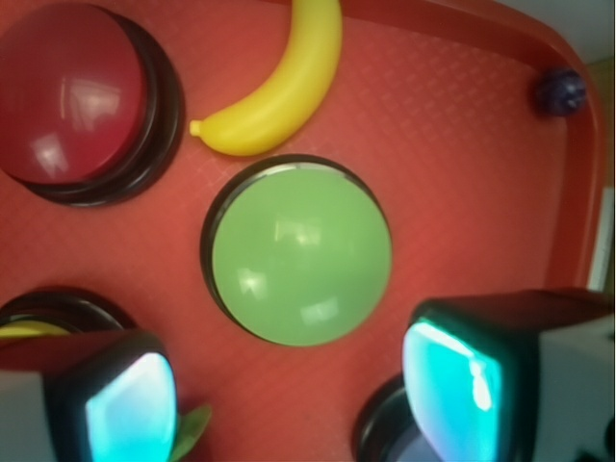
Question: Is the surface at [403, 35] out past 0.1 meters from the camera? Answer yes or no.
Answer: Yes.

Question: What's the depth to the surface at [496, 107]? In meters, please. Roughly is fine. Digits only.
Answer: 0.15

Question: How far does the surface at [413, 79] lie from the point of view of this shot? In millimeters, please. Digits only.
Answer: 149

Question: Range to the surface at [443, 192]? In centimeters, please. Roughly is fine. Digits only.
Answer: 16

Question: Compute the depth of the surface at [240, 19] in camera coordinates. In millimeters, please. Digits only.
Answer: 138

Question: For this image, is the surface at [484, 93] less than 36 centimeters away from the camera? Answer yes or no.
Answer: Yes.

